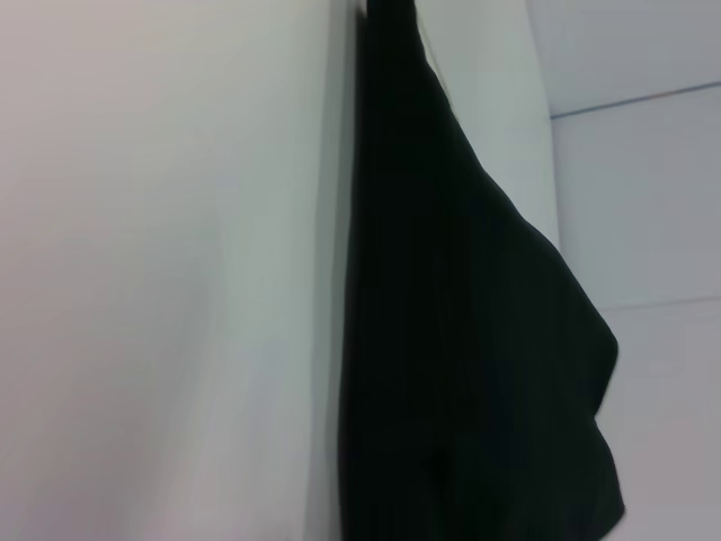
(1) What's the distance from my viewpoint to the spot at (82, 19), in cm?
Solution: 13.8
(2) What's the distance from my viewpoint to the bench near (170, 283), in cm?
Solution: 15.2
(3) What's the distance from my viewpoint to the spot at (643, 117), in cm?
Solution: 115.1
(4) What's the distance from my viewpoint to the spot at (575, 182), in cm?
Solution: 114.2
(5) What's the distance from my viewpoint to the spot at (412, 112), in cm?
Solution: 33.3
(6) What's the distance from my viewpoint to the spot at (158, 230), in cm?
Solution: 15.1
